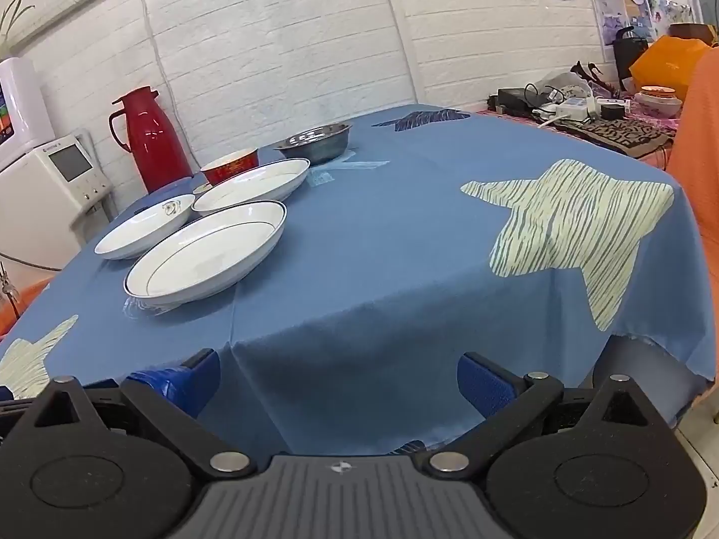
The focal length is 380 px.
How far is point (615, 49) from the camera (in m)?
1.01
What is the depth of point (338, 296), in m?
0.26
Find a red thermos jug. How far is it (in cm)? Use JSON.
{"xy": [154, 146], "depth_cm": 86.3}
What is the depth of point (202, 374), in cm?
11.6
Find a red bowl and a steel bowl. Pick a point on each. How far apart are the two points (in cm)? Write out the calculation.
Red bowl: pixel (238, 161), depth ≈ 59.3 cm
Steel bowl: pixel (324, 143), depth ≈ 58.2 cm
Gap across the image ≈ 14.7 cm
Depth gap = 59.3 - 58.2 = 1.1 cm
Distance = sqrt(gap across the image^2 + depth gap^2) = sqrt(14.7^2 + 1.1^2) = 14.7 cm
